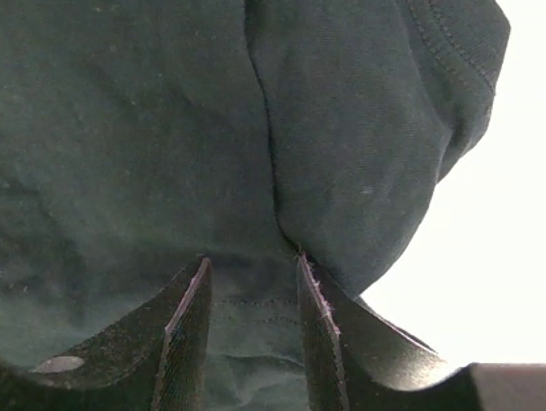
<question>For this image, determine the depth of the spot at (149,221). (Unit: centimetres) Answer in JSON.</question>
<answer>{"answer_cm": 17.2}</answer>
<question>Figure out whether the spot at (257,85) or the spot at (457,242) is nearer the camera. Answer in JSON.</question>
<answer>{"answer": "spot at (257,85)"}</answer>
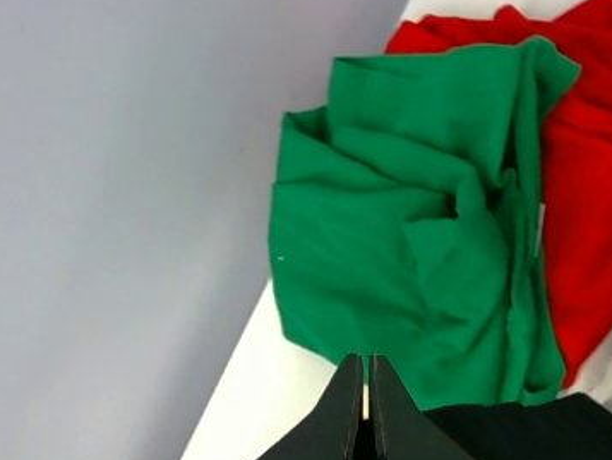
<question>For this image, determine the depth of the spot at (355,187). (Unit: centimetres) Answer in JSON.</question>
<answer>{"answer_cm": 41.2}</answer>
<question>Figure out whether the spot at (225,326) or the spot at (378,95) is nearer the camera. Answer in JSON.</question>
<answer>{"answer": "spot at (378,95)"}</answer>
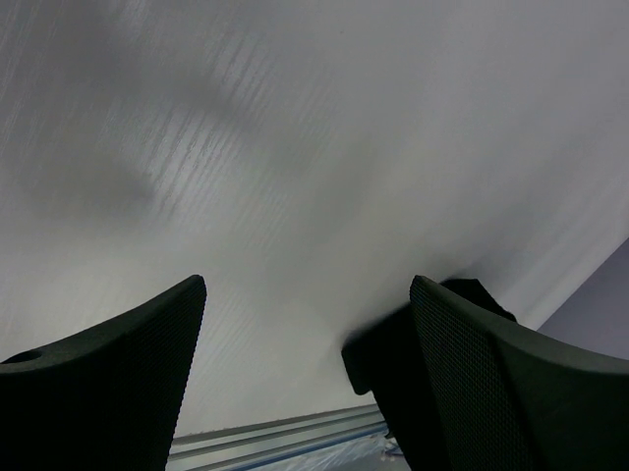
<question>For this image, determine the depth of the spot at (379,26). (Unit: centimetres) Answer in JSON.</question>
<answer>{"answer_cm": 16.3}</answer>
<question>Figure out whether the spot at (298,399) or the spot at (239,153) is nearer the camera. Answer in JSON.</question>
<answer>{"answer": "spot at (239,153)"}</answer>
